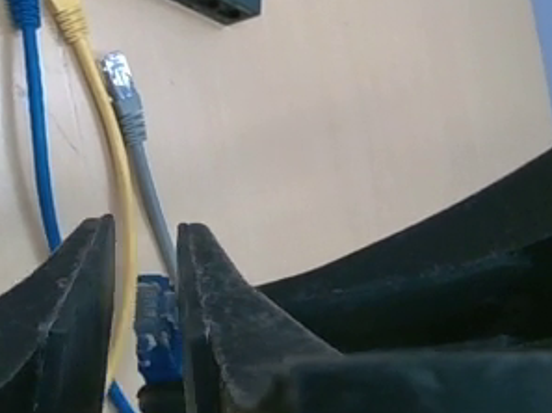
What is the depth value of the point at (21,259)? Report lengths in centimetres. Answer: 29.2
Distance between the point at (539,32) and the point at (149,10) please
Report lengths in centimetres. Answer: 55.3
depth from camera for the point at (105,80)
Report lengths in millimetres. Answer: 331
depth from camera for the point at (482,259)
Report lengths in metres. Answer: 0.151
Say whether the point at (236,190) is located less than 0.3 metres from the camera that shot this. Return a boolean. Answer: false
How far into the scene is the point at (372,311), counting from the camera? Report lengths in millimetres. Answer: 163
